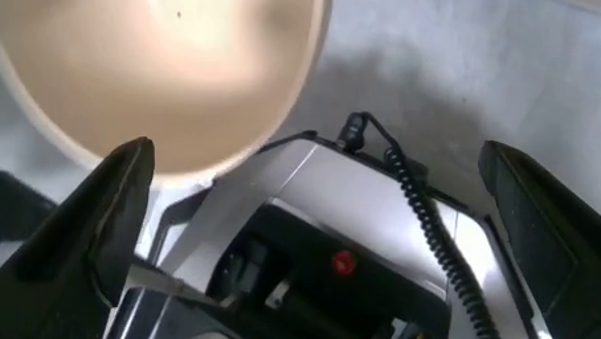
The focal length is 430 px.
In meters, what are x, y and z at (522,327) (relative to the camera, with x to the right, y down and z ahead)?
(0.242, 0.173, 0.482)

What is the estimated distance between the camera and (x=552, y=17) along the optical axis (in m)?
0.602

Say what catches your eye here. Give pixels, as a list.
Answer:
- bowl (159,45)

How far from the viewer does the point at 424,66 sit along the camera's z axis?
2.231 ft

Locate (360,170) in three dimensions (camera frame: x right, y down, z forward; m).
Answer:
(0.074, 0.001, 0.545)

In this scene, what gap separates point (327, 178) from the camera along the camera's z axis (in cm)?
56.4

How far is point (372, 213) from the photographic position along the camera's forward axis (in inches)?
21.64

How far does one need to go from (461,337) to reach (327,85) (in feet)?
1.452

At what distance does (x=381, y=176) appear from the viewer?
0.534m

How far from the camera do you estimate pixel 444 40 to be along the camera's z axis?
0.664 metres

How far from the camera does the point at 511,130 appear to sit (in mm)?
635

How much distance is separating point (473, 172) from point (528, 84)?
5.83 inches

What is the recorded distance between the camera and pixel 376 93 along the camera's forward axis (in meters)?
0.716

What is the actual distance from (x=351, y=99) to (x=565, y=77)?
310 millimetres

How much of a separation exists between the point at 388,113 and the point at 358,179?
206 millimetres
